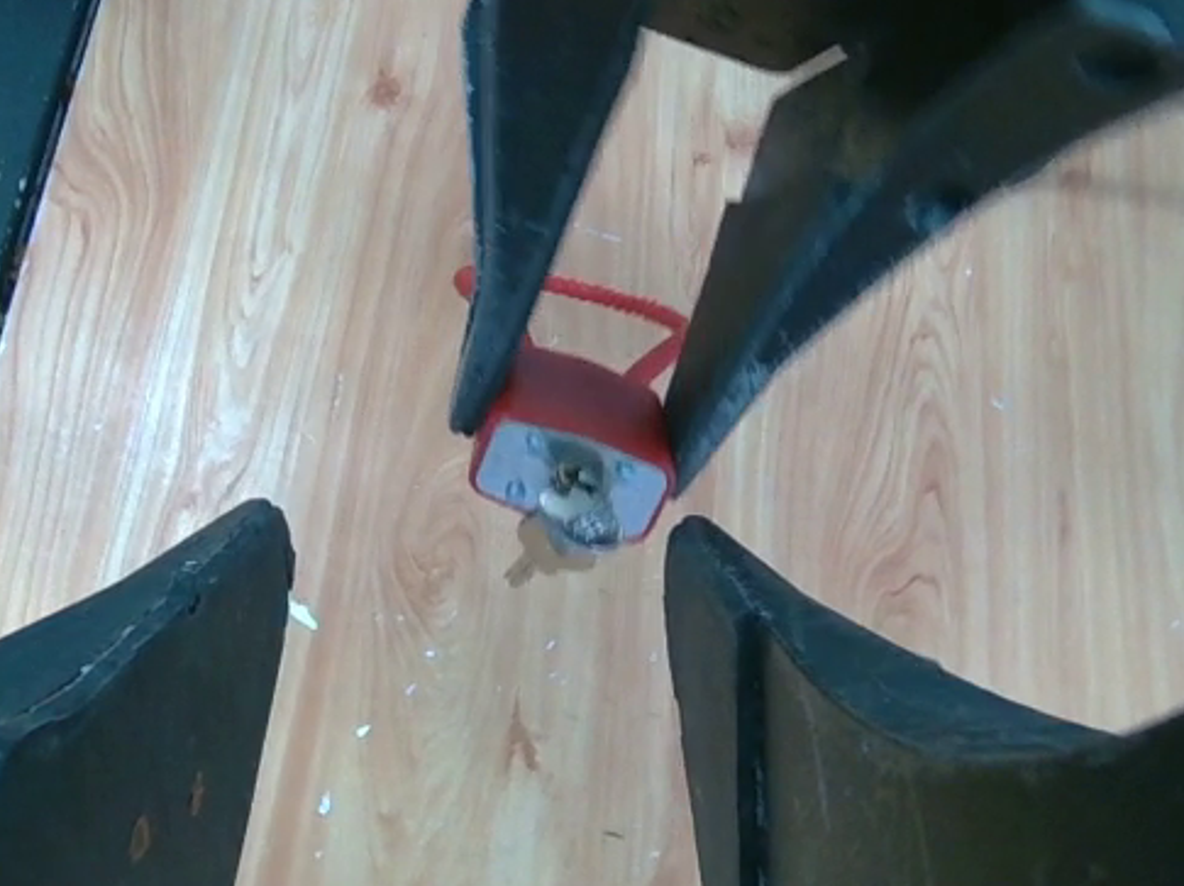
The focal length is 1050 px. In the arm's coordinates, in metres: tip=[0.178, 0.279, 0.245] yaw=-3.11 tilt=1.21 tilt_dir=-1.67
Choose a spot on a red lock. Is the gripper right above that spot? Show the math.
Red lock: at (579, 411)
Spot straight below the gripper: (281, 655)
Error right in the image ~ 0.023 m
Error up in the image ~ 0.026 m
Image right, in the arm's axes = (cos(yaw), sin(yaw)) = (cos(-3.11), sin(-3.11)) = (-1.000, -0.032)
Image up, in the arm's axes = (-sin(yaw), cos(yaw)) = (0.032, -1.000)
Move = error right * image right + error up * image up = 0.023 * (-1.000, -0.032) + 0.026 * (0.032, -1.000) = (-0.022, -0.027) m
Target = tip + move = (0.178, 0.279) + (-0.022, -0.027) = (0.156, 0.252) m
Length of the move = sqrt((-0.022)**2 + (-0.027)**2) = 0.035 m
Lined up (within 0.02 m)? 0.035 >= 0.02, so no
